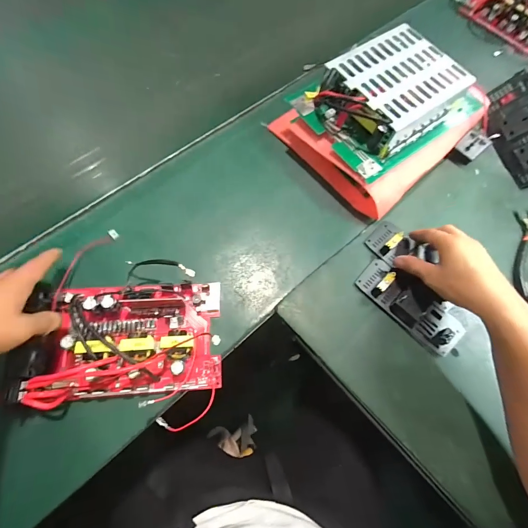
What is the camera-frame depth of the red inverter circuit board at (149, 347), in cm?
35.9
